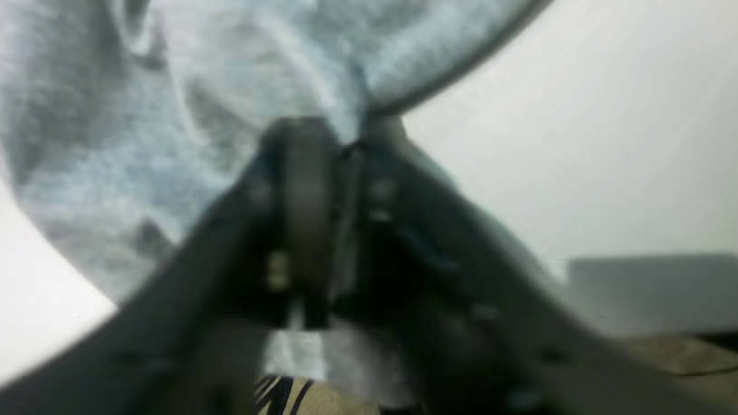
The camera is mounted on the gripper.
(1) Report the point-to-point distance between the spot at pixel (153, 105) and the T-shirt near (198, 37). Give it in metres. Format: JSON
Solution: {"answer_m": 0.025}
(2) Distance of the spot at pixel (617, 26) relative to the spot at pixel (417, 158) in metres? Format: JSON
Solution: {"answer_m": 0.045}
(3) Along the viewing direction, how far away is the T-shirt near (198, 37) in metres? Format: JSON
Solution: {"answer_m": 0.108}
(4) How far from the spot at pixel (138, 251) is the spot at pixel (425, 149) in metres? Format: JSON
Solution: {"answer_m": 0.077}
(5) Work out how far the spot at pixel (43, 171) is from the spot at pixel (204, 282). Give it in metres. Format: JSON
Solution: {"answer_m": 0.086}
